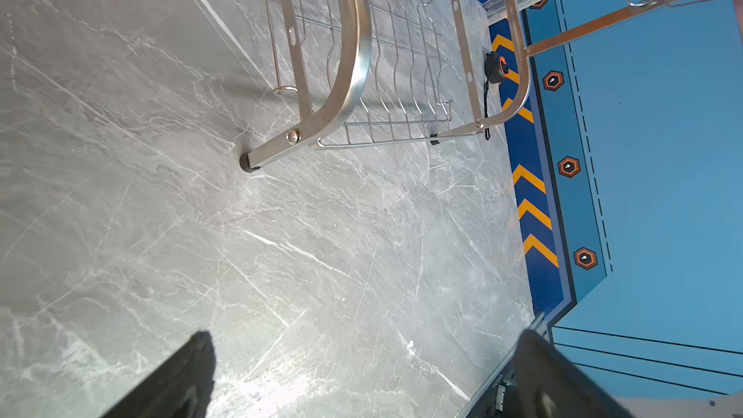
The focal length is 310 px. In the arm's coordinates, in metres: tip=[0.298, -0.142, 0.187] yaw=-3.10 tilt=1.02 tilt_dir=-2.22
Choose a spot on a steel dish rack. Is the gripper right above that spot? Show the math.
Steel dish rack: at (380, 103)
Spot straight below the gripper: (178, 300)
Gap right in the image ≈ 0.207 m
Gap up in the image ≈ 0.209 m
Image right, in the arm's axes = (cos(yaw), sin(yaw)) = (cos(-3.10), sin(-3.10)) = (-0.999, -0.042)
Image up, in the arm's axes = (-sin(yaw), cos(yaw)) = (0.042, -0.999)
Move = gap right × image right + gap up × image up = 0.207 × (-0.999, -0.042) + 0.209 × (0.042, -0.999) = (-0.198, -0.217) m
New position = tip + move = (0.298, -0.142) + (-0.198, -0.217) = (0.100, -0.359) m
Distance to move = √((-0.198)² + (-0.217)²) = 0.294 m
Lined up (within 0.02 m)? 0.294 ≥ 0.02, so no
